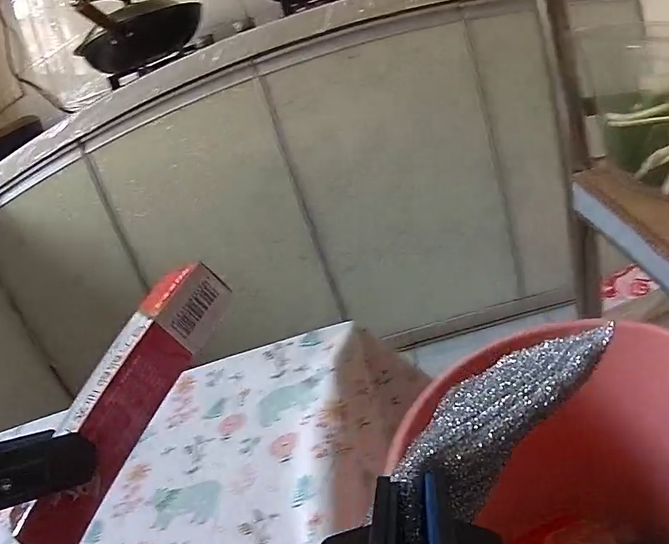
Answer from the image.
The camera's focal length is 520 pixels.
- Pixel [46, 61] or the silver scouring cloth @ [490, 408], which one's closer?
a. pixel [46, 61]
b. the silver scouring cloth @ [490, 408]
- b
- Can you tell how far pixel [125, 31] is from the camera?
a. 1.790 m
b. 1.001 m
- b
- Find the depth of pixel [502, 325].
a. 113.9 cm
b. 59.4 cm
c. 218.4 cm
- a
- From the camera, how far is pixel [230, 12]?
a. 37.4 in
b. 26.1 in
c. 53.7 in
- c
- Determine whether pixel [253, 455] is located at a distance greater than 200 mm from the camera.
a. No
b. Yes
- b
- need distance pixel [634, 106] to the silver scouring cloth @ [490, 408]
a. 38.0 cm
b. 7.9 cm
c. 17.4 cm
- a
